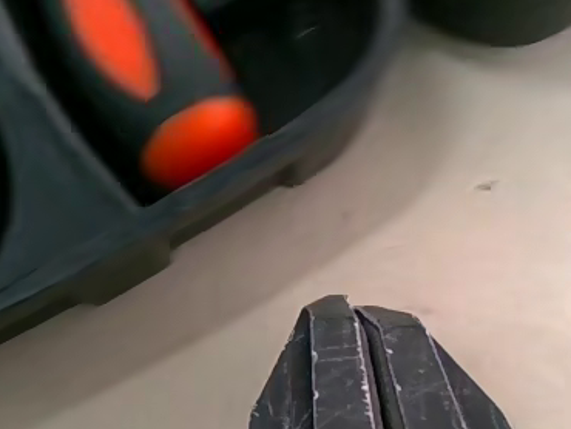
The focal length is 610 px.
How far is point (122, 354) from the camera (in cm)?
12.1
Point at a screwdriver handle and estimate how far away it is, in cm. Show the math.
Position in the image: (141, 67)
Opposite edges: (70, 78), (192, 9)
Size in pixels = √((192 − 70)² + (78 − 9)²) = 140 px
Real size ≈ 2.7 cm
Depth = focal length × real size ÷ size in pixels = 610 × 2.7 ÷ 140 = 11.8 cm
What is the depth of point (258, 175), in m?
0.101
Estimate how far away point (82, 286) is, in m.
0.102
